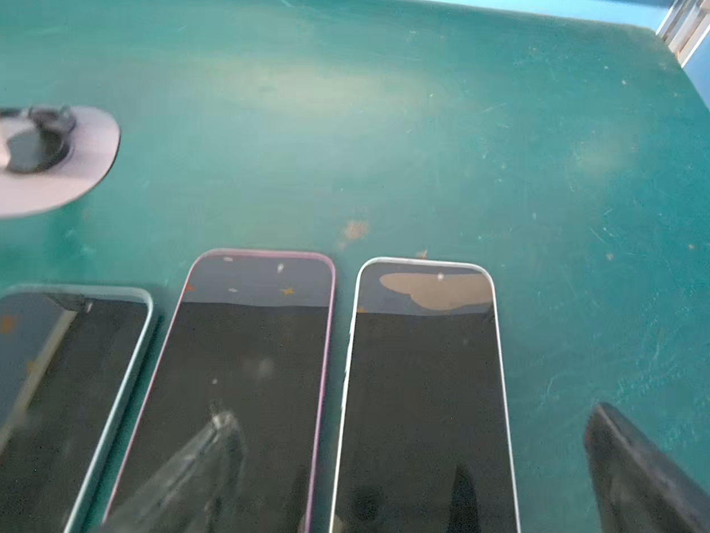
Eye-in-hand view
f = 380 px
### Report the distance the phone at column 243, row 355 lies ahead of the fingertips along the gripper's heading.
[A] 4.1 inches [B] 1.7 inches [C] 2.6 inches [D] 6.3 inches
[C] 2.6 inches

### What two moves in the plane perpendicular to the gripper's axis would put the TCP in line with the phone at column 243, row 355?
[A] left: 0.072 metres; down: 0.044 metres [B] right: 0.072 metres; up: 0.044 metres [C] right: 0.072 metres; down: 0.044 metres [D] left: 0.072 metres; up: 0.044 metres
[A] left: 0.072 metres; down: 0.044 metres

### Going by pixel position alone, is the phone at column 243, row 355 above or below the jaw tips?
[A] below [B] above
[B] above

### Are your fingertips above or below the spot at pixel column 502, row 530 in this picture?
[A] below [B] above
[B] above

